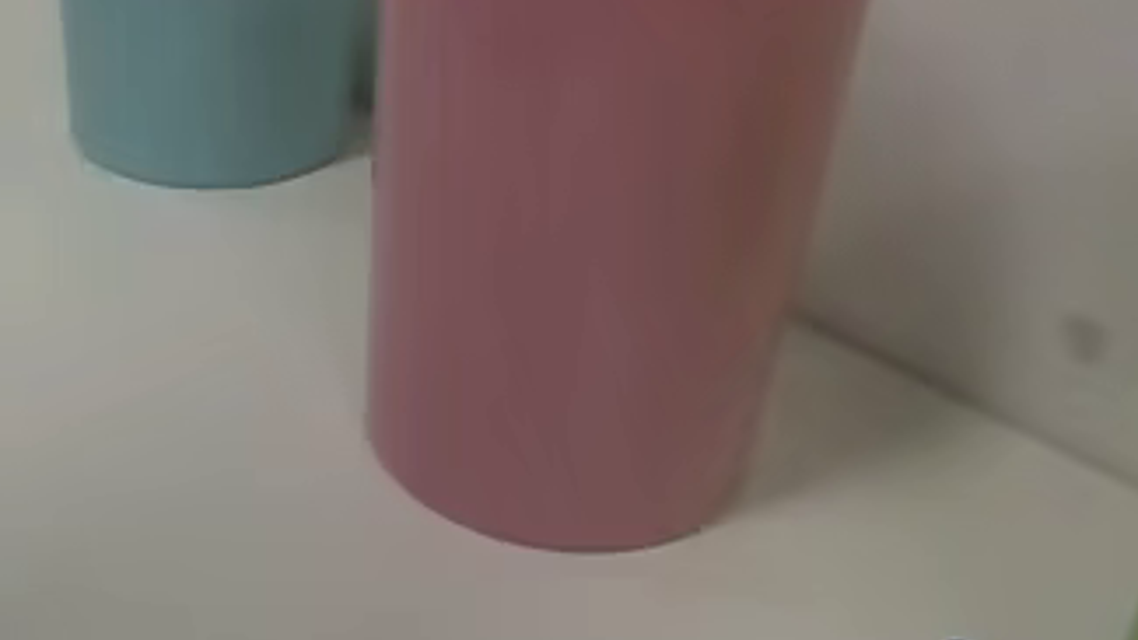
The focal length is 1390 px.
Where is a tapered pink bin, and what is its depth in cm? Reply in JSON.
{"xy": [604, 127], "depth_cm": 39.1}
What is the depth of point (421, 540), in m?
0.476
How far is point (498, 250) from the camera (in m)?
0.424
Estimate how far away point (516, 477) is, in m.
0.462
